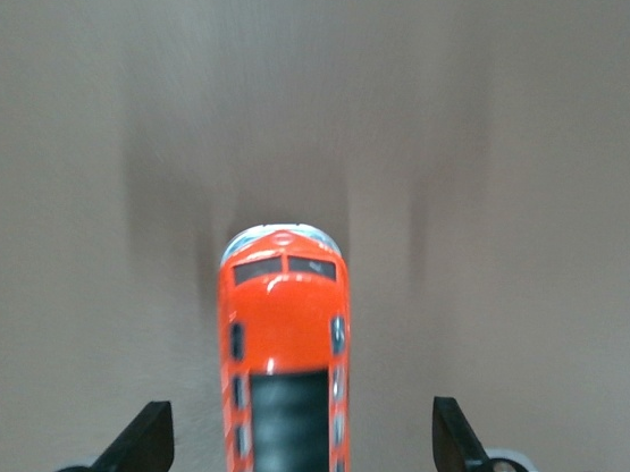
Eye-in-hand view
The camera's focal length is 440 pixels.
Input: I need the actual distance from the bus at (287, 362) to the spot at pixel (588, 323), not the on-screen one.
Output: 16.6cm
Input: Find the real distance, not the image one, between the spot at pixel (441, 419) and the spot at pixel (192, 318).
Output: 11.3cm
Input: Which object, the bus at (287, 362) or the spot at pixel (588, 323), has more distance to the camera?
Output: The spot at pixel (588, 323)
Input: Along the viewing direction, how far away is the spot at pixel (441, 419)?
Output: 13.4cm
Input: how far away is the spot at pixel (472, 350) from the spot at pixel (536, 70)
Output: 13.5cm
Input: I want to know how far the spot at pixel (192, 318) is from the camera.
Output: 19.4cm
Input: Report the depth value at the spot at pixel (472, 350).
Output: 21.3cm
